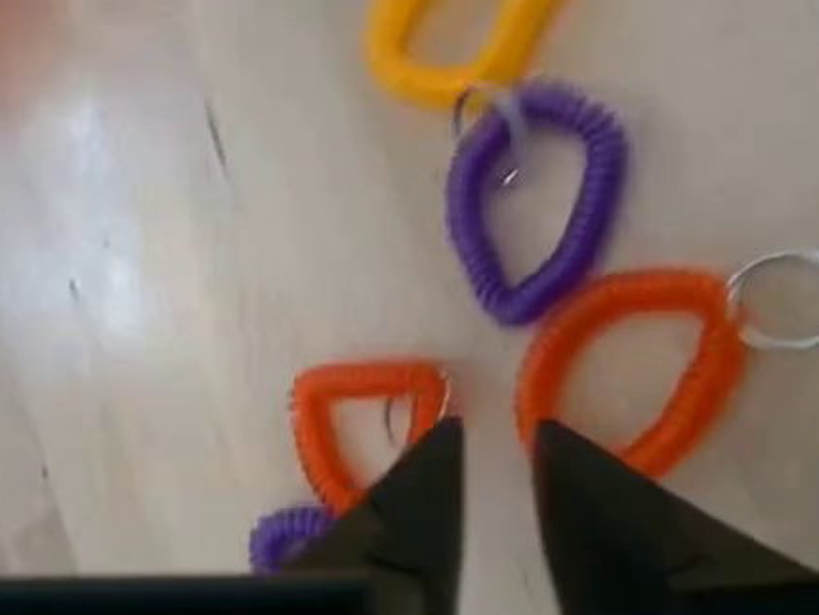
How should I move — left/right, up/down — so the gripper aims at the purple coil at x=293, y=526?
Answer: Left 5.6 cm / down 6.0 cm.
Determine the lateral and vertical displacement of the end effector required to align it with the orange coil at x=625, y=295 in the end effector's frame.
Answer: Right 2.9 cm / up 1.6 cm.
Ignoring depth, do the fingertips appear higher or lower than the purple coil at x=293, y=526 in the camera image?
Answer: Higher.
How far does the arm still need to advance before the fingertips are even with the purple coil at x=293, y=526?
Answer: 5.6 cm.
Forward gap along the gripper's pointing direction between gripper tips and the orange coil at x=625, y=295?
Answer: 3.7 cm.
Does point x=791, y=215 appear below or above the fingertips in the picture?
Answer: Above.
